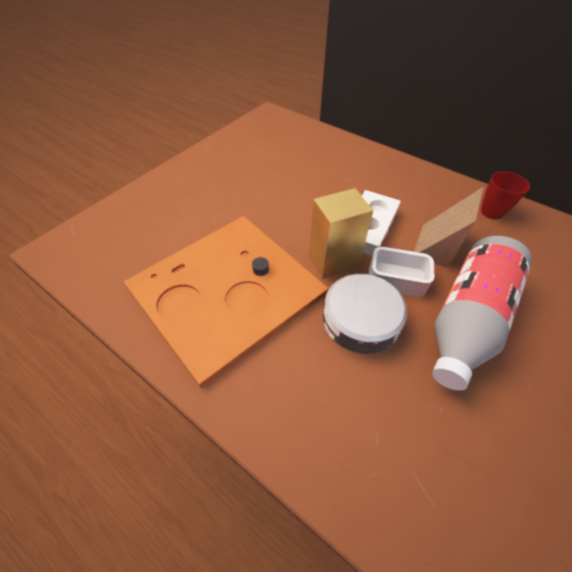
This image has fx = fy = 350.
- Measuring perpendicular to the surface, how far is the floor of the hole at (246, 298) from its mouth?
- roughly 4 mm
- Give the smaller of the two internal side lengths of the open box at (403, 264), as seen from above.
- roughly 37 mm
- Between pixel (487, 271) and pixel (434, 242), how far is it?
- roughly 80 mm
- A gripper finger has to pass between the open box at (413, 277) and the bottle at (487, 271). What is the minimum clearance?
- roughly 21 mm
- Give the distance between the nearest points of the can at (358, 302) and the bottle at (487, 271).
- roughly 28 mm
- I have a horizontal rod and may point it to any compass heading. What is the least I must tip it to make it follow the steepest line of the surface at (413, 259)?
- roughly 89 deg
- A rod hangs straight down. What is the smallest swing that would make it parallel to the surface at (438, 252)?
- roughly 0 deg
